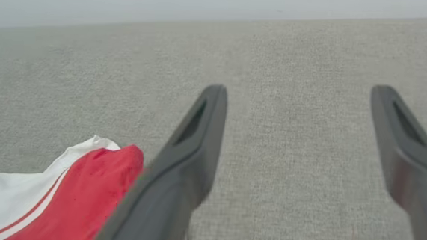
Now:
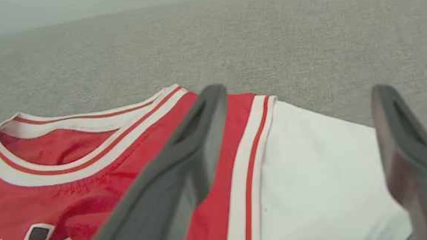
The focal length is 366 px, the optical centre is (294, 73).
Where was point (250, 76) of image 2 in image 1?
[298, 112]
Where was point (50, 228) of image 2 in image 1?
out of view
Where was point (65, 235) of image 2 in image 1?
out of view
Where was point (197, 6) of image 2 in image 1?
[245, 29]
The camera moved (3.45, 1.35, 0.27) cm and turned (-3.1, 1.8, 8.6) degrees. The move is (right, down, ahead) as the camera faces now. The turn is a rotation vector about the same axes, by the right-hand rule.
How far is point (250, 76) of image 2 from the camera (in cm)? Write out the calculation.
In image 1: (298, 112)
Lens distortion: small
With the camera's turn undone = (298, 112) rotated by (3.1, -1.8, -8.6) degrees = (291, 92)
Parallax in x = 291 - 250 = 41 px
Pixels from centre = 291 - 294 = -3 px
Depth = (focal length * move right - pixels from centre * move ahead) / parallax = (366 * 3.45 - (-3) * 0.27) / 41 = (1262.7 - (-0.81)) / 41 = 1263.51 / 41 = 30.8 cm
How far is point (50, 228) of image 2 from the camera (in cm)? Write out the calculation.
In image 1: out of view, so can't triangulate
Estimated depth: about 19.2 cm
